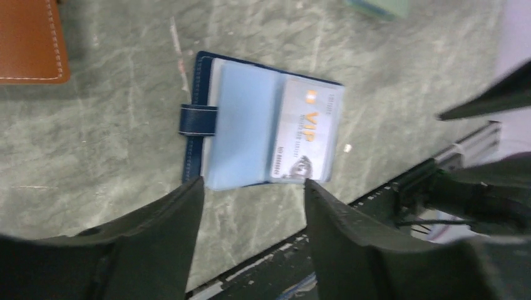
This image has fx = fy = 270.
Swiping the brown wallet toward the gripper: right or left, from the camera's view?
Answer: Right.
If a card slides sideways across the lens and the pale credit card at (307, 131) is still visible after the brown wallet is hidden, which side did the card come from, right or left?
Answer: Left.
